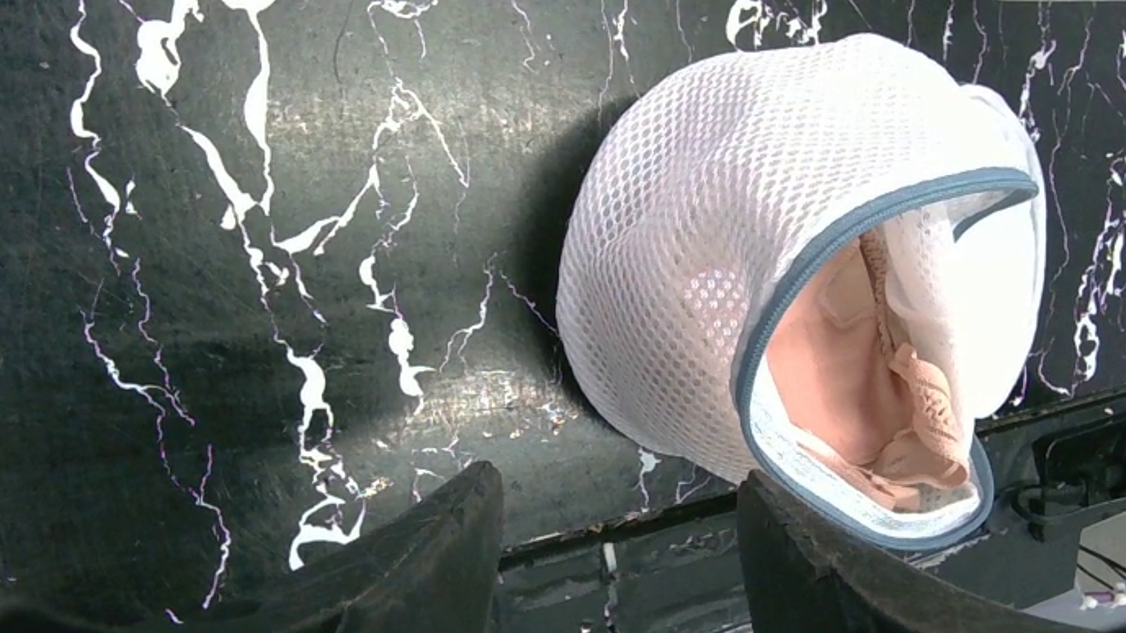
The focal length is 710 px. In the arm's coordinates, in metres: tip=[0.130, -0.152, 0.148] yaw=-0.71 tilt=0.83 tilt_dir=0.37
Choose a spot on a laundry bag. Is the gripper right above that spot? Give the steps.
Laundry bag: pixel (801, 272)
Where the gripper would land: (458, 389)
Offset right in the picture ~ 0.040 m
Offset up in the picture ~ 0.044 m
Picture right, in the arm's axes = (cos(yaw), sin(yaw)) = (cos(-0.71), sin(-0.71)) = (0.758, -0.652)
Picture up, in the arm's axes = (-sin(yaw), cos(yaw)) = (0.652, 0.758)
Move = offset right * picture right + offset up * picture up = 0.040 * (0.758, -0.652) + 0.044 * (0.652, 0.758) = (0.059, 0.007) m
Target = tip + move = (0.130, -0.152) + (0.059, 0.007) = (0.189, -0.145) m
Length of the move = sqrt(0.059**2 + 0.007**2) = 0.059 m
Lined up (within 0.02 m)? 0.059 >= 0.02, so no
